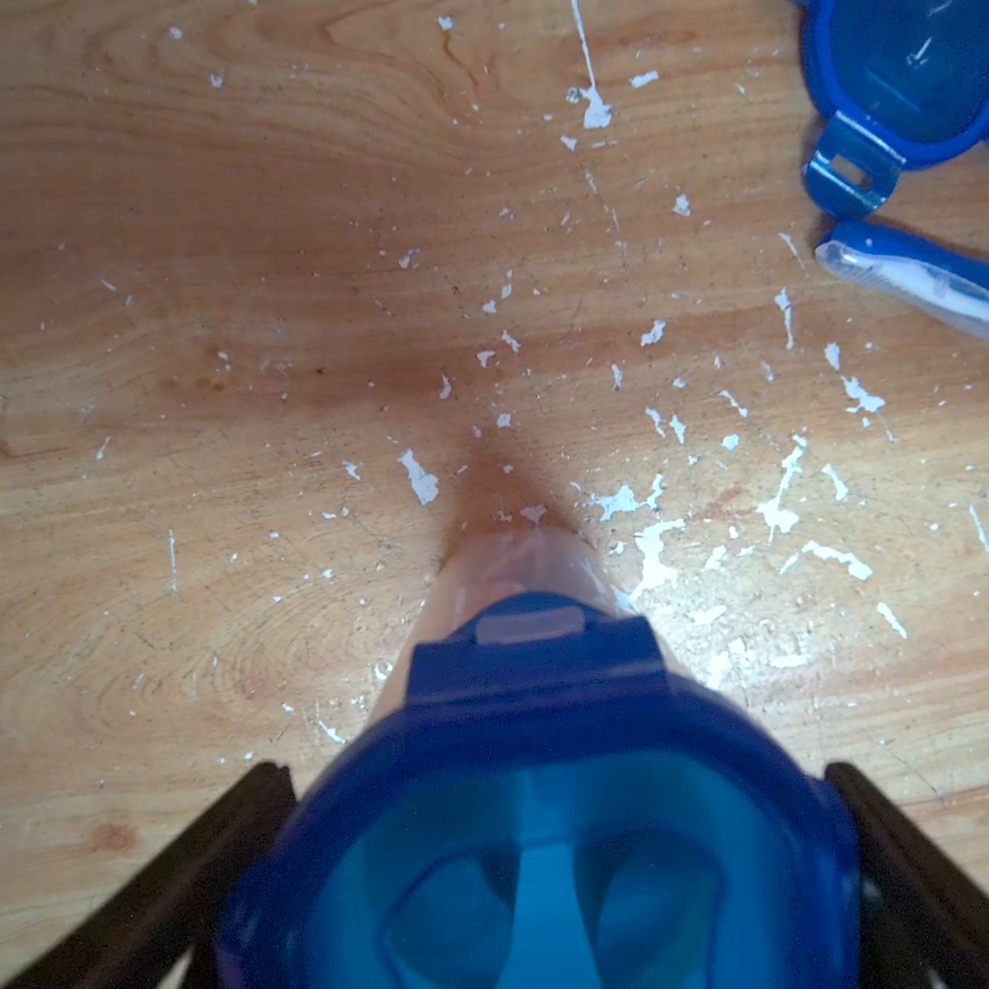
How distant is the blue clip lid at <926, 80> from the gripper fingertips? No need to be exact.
about 10 inches

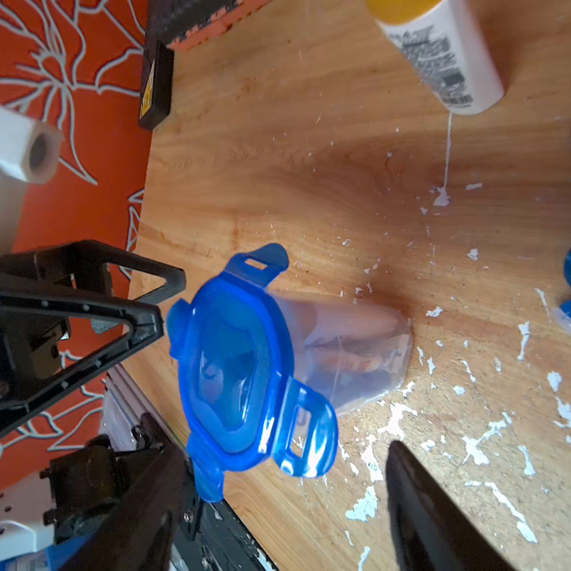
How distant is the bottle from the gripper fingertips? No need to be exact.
about 7 inches

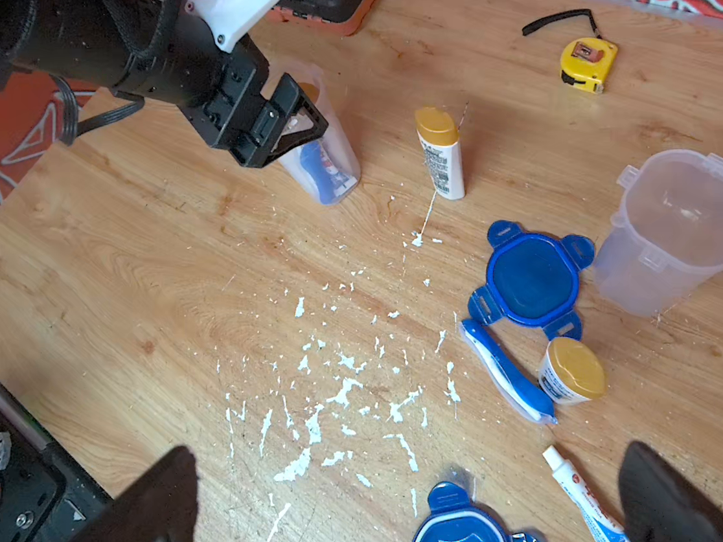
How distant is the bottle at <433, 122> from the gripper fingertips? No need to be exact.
about 12 inches

